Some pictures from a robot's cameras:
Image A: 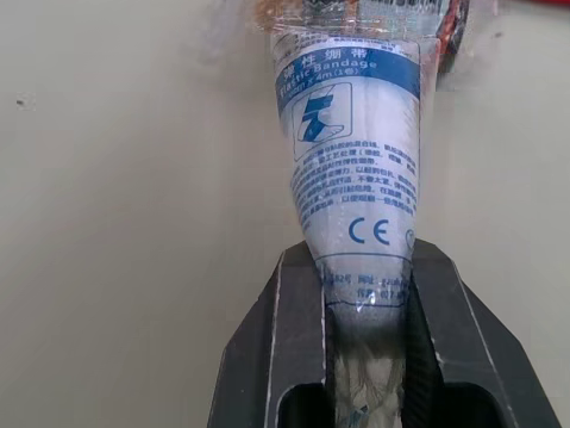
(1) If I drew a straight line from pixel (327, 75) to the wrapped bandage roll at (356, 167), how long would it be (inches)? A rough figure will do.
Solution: ~1 in
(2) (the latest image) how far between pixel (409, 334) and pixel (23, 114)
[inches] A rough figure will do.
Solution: ~5 in
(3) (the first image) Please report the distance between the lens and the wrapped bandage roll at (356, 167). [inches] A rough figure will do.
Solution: ~3 in
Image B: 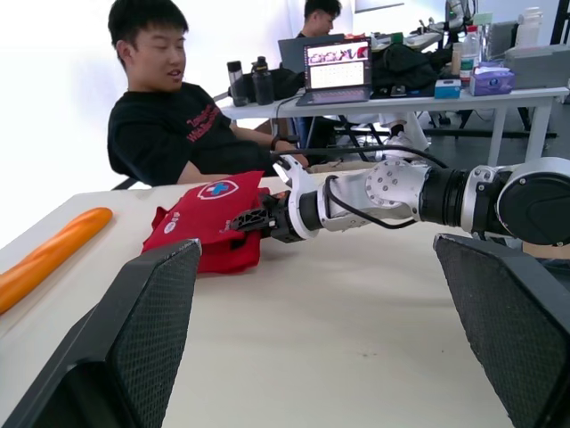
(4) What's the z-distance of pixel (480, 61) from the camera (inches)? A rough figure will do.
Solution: ~51 in
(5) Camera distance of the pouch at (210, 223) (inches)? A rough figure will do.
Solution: ~18 in
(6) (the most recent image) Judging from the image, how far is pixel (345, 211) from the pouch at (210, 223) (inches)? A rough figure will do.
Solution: ~7 in
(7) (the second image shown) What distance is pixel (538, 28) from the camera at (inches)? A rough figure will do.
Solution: ~49 in
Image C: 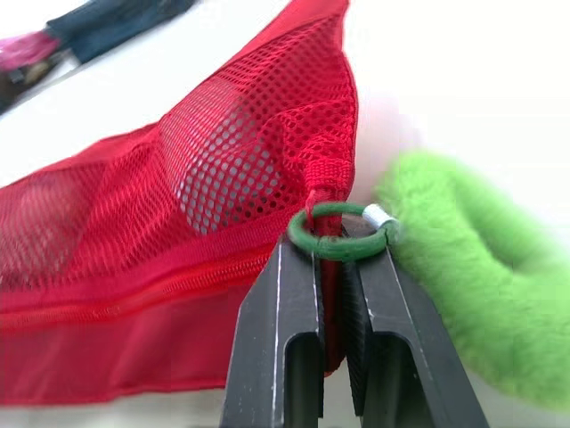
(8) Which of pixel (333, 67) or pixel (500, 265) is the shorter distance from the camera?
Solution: pixel (500, 265)
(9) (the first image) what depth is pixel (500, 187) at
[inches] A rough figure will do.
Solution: ~5 in
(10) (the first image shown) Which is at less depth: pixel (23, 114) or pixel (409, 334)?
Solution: pixel (409, 334)
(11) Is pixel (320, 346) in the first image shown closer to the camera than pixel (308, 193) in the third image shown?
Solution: yes
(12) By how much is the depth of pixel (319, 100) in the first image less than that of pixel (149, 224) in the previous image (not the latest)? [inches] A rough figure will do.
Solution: 21 in
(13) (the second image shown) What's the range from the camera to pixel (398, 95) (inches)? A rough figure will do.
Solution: ~50 in
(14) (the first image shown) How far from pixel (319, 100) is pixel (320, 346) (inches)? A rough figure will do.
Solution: ~2 in
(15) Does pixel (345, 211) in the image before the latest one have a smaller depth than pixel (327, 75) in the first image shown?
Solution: no
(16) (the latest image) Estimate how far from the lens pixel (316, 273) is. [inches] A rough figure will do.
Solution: ~3 in
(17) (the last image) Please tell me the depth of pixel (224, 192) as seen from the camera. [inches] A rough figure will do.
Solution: ~5 in
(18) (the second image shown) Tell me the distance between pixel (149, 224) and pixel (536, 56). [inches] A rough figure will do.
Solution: ~49 in
